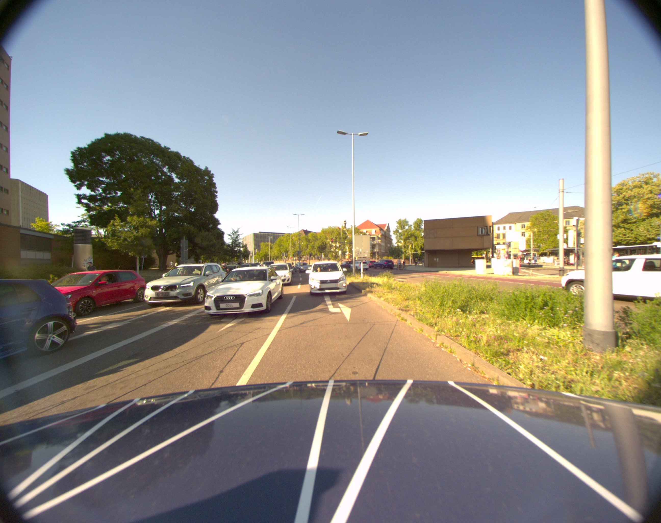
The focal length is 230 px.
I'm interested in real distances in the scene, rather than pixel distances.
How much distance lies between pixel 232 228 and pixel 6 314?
117ft

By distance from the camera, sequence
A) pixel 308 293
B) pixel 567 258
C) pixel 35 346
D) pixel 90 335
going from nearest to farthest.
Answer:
pixel 35 346
pixel 90 335
pixel 308 293
pixel 567 258

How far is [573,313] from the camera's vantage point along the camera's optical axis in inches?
175

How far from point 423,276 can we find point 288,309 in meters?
16.2

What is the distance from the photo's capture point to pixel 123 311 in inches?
353

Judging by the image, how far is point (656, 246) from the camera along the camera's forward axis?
910 inches

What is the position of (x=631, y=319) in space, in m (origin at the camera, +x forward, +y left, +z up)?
(3.68, -4.75, -0.88)

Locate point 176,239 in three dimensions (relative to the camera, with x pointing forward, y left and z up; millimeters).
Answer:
(32002, 21432, 3355)

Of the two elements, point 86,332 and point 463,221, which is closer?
point 86,332

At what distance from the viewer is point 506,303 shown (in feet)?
15.8

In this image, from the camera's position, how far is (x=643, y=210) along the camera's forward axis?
51.5 m

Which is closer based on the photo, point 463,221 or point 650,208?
point 463,221

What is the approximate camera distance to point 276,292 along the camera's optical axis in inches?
333

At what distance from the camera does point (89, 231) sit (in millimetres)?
17590

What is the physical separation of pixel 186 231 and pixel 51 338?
29675mm

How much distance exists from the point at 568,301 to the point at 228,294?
8096 mm

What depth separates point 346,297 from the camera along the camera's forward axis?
10.0m

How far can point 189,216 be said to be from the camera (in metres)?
30.8

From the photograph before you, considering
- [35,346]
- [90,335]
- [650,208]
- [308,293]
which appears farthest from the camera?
[650,208]

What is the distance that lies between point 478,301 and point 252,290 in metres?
6.80

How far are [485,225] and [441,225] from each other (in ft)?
18.8

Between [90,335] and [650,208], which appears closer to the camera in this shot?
[90,335]

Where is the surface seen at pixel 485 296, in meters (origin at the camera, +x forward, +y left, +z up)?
(6.92, -4.57, -0.95)
